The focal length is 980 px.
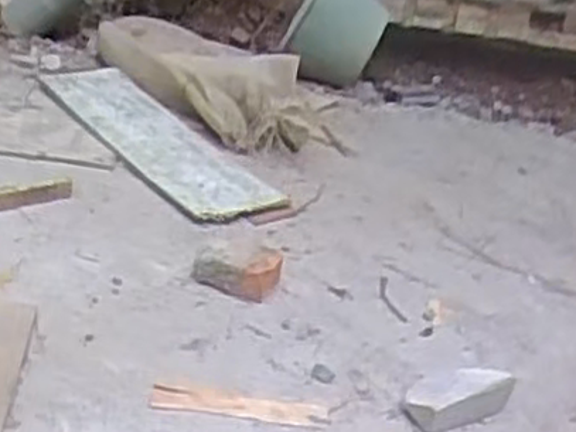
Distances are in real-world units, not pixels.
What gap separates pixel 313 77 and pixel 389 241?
62.8 centimetres

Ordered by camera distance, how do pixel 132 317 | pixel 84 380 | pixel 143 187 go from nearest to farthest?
pixel 84 380 < pixel 132 317 < pixel 143 187

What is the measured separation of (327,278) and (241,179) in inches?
9.90

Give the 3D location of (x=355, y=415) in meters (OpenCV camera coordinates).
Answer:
(0.071, 0.212, 1.051)

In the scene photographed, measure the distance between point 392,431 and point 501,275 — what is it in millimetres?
415

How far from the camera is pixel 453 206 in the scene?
1.557 metres

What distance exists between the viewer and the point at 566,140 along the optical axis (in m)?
1.970

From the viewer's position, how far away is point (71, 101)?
1.615 meters

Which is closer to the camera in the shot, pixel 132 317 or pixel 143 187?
pixel 132 317

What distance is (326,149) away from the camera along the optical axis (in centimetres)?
164.1

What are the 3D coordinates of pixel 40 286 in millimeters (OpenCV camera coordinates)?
(-297, 84, 1153)

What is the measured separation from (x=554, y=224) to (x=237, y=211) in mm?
486

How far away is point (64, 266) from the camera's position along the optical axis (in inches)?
47.62

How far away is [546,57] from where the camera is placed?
2.145 meters

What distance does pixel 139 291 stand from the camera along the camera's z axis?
3.927ft

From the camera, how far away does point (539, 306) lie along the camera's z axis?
1326mm

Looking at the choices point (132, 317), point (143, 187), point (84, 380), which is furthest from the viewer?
point (143, 187)

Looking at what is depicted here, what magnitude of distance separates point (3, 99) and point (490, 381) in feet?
3.073

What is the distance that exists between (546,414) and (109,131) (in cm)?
78.4

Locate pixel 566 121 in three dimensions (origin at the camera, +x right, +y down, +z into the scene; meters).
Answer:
(0.537, -0.181, 2.039)

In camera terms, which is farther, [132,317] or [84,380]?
[132,317]

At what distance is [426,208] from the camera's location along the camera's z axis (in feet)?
5.024
